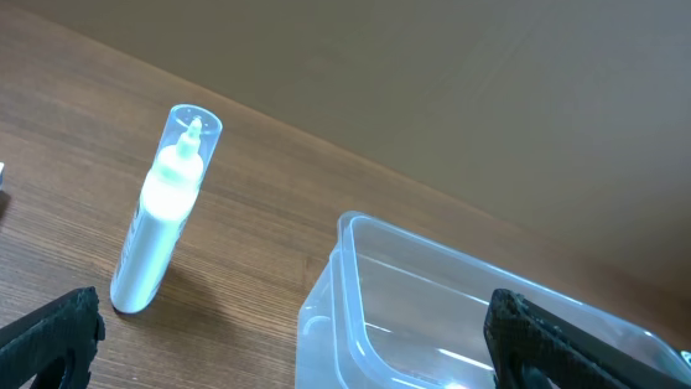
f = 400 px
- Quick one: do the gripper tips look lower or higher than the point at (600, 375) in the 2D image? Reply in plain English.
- The gripper tips are higher in the 2D image.
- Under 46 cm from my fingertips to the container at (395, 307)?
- yes
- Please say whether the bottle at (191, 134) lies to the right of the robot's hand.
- no
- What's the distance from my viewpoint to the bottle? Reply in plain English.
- The bottle sits about 22.1 cm away.
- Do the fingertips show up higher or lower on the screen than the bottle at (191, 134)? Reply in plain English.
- The fingertips are lower in the picture.
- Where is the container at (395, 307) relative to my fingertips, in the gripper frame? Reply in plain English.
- It's 7.8 cm right, 16.5 cm down and 16.3 cm forward.
